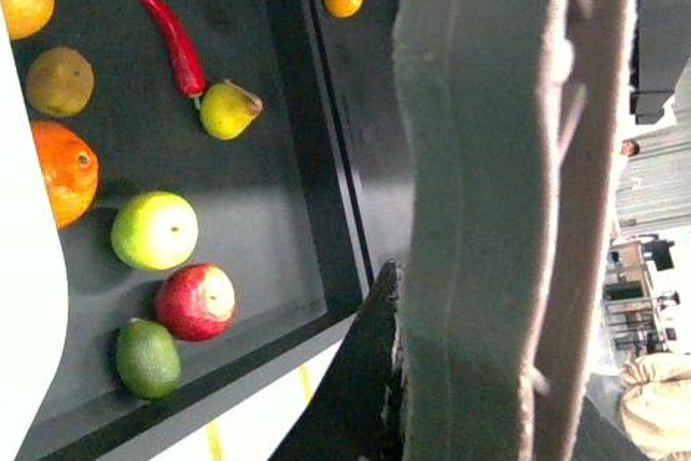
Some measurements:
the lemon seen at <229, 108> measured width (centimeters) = 6
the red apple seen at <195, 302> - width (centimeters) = 8
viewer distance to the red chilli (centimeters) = 71
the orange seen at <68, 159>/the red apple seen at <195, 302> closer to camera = orange
